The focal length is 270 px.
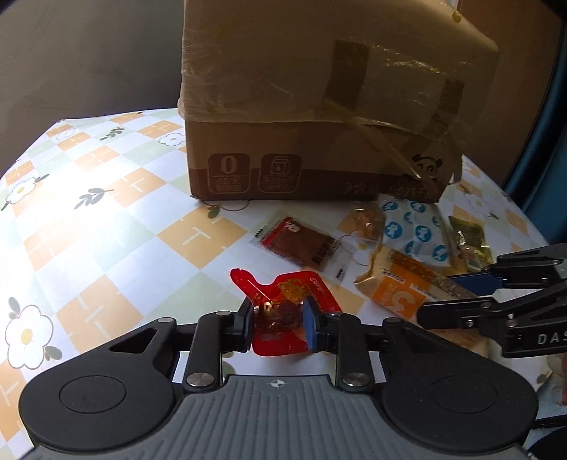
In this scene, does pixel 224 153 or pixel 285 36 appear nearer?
pixel 285 36

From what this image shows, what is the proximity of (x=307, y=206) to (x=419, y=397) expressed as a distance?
199 mm

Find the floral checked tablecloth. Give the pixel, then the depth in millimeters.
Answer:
(89, 212), 194 millimeters

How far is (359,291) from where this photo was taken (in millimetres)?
177

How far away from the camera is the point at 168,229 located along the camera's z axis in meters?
0.19

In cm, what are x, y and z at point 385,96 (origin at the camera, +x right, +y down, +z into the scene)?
(7.9, -10.4, 16.4)

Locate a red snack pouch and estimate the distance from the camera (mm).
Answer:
(287, 294), 131 mm

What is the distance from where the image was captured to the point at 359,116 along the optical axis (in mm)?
176

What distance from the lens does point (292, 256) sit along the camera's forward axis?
19.2 centimetres

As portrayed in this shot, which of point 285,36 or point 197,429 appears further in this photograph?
point 285,36

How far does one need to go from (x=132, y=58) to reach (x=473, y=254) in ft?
4.24

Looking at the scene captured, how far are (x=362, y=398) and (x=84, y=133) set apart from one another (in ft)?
1.51

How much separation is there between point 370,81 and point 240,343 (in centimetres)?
18.2

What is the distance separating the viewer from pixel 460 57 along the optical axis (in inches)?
5.18

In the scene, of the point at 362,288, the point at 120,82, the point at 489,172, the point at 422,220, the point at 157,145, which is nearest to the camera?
the point at 362,288

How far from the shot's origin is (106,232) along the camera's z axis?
18.2 centimetres

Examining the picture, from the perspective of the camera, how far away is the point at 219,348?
0.07 meters

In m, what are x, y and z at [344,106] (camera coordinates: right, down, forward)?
(0.046, -0.094, 0.170)

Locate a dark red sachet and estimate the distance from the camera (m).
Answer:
[301, 244], 0.202 m

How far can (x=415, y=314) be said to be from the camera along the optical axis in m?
0.15

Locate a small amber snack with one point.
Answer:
[367, 221]
